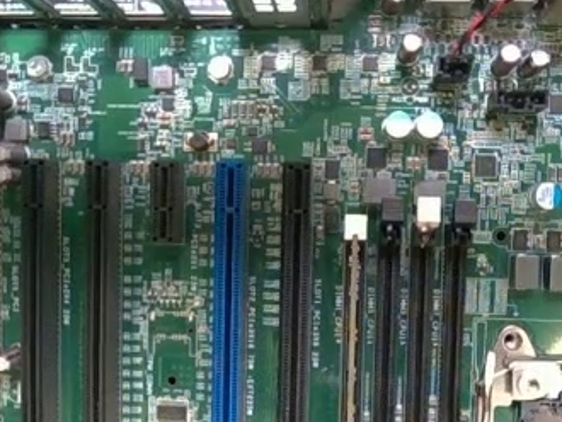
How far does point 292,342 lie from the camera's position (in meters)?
0.206

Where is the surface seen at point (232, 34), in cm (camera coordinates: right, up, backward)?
(-1.5, 5.5, -21.9)

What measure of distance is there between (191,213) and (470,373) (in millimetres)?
103

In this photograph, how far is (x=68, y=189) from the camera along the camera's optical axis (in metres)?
0.221

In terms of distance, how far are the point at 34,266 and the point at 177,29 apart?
0.289 feet

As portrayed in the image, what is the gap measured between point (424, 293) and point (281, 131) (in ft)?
0.223

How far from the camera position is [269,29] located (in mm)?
220

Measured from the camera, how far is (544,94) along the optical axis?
200 millimetres

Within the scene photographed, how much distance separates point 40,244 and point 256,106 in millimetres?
81

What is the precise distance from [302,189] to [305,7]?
53mm

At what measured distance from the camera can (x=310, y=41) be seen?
21.7 centimetres

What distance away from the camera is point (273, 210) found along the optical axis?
8.47 inches

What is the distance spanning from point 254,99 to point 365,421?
0.108 m

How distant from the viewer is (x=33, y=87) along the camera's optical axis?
8.81 inches

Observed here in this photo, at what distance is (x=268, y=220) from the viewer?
21.5 cm

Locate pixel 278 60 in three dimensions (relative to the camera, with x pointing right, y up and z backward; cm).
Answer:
(-0.1, 4.7, -21.7)

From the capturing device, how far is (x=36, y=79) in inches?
8.76

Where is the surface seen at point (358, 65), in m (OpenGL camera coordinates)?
(0.025, 0.045, -0.215)
